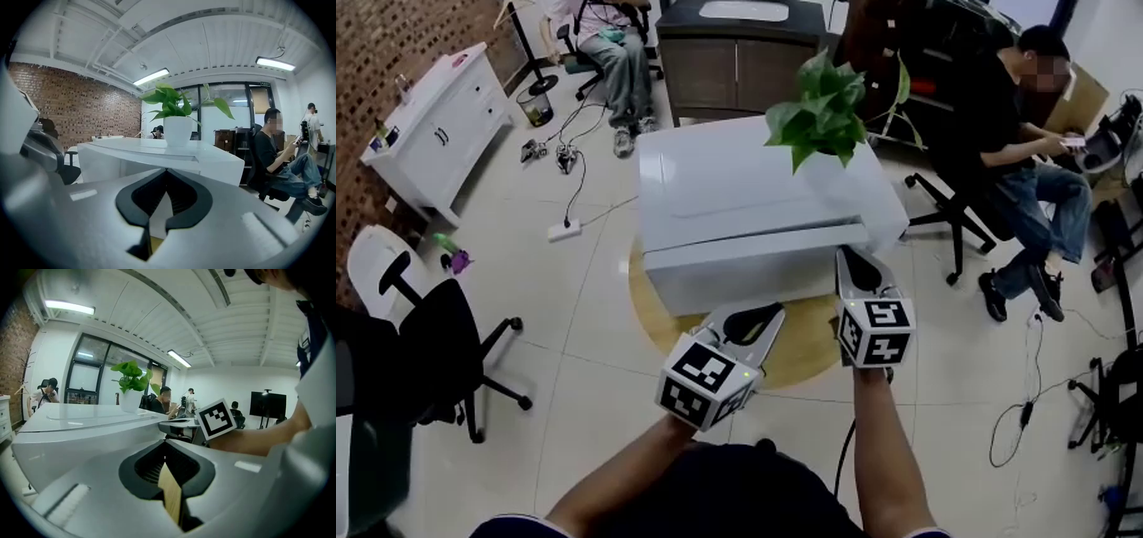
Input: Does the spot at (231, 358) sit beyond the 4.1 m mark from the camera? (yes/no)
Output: No.
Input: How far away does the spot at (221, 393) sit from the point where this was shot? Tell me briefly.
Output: Estimated at 2.59 m.
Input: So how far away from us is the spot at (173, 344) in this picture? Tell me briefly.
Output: Depth: 2.26 m.
